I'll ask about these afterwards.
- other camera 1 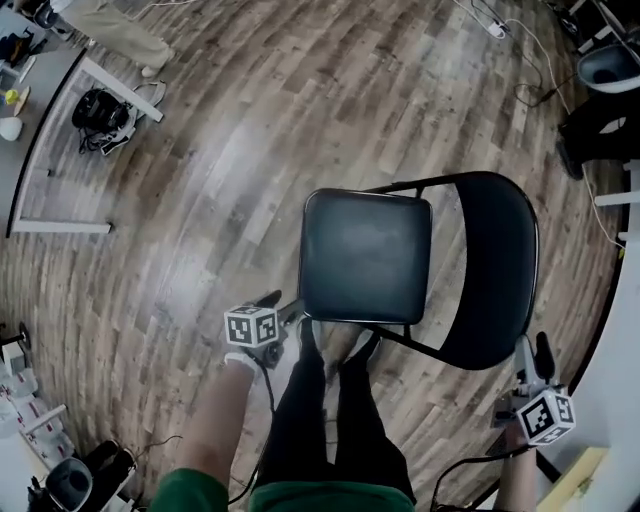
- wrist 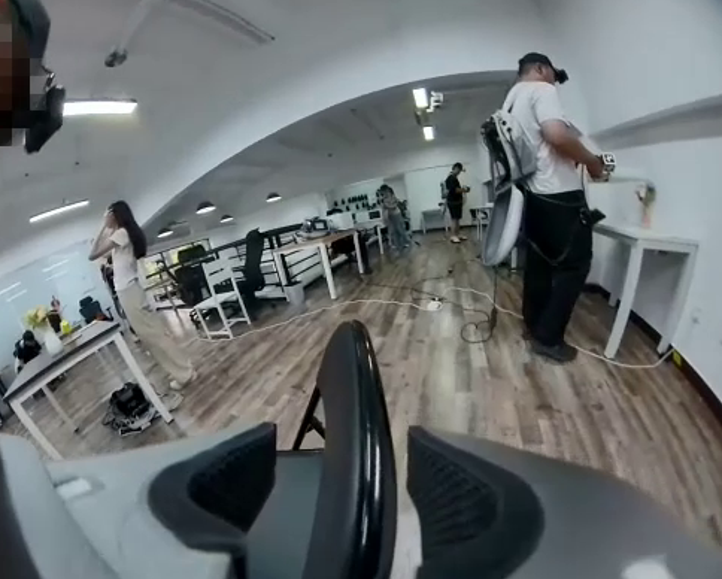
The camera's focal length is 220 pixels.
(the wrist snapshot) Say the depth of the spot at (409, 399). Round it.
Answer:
About 1.1 m.
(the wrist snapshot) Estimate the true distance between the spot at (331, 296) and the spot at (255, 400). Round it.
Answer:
About 1.7 m.
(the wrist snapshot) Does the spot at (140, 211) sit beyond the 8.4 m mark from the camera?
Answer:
No.
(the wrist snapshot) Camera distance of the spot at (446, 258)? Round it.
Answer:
About 3.9 m.
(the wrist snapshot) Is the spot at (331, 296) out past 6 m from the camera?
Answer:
No.
